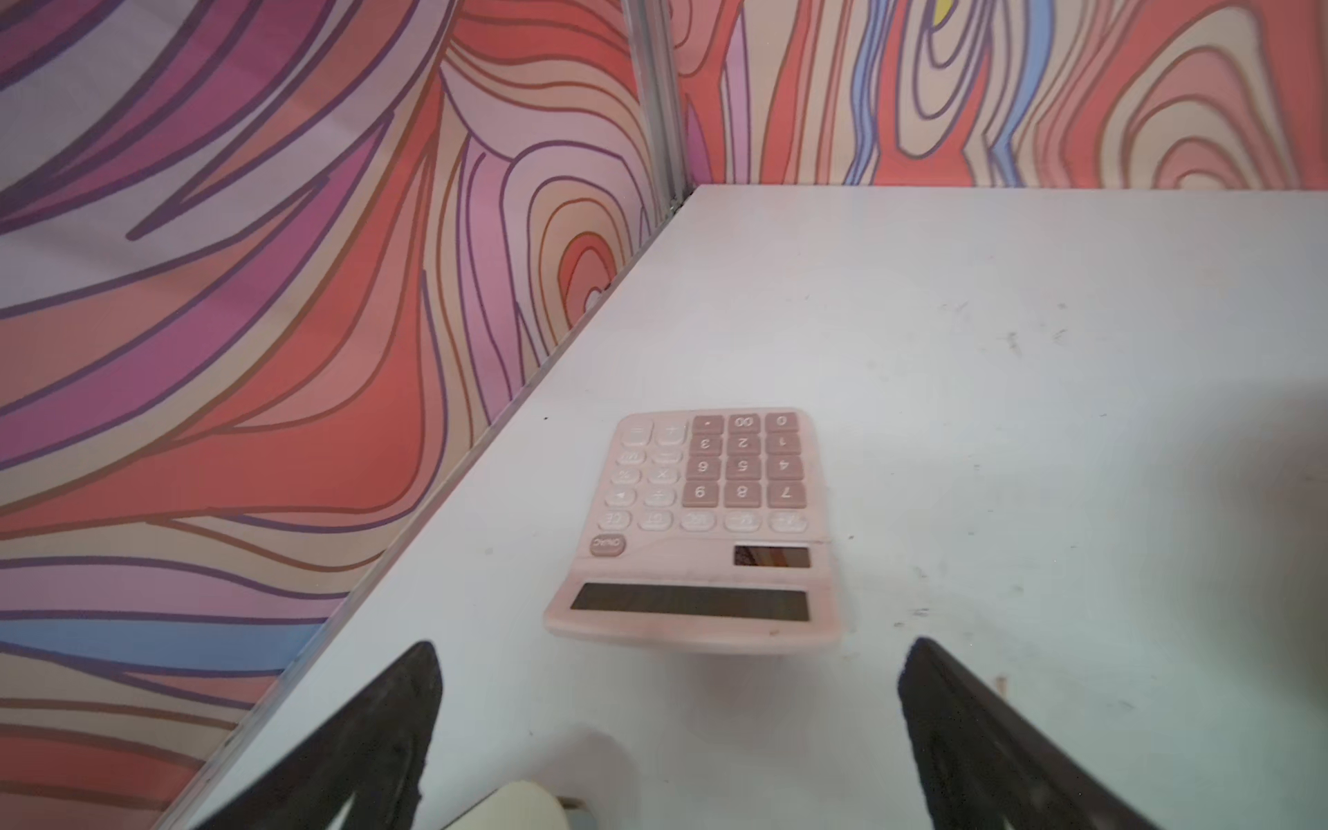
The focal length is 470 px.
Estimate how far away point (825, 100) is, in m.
0.475
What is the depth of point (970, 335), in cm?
31.3
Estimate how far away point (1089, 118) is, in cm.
39.8
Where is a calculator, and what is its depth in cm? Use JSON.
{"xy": [703, 568], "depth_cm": 21.0}
